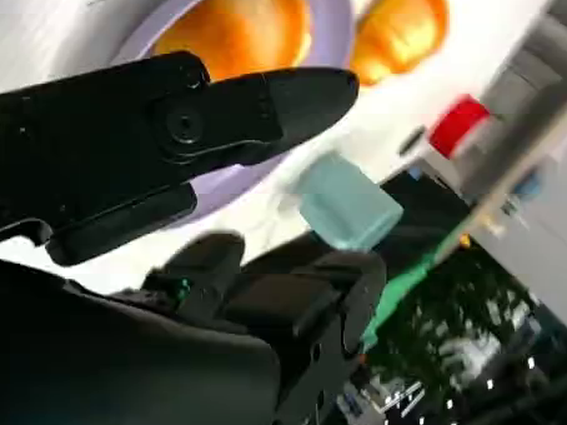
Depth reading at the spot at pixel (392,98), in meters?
0.553 meters

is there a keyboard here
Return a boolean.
False

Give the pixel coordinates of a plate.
(327,10)

